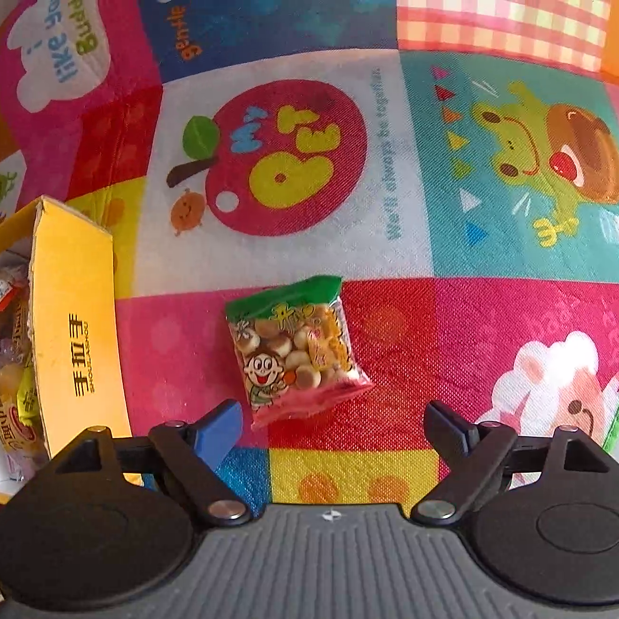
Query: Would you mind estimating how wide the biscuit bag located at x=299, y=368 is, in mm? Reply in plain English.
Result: Approximately 62 mm.
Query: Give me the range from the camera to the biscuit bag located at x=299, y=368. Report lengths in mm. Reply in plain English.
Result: Estimated at 184 mm.
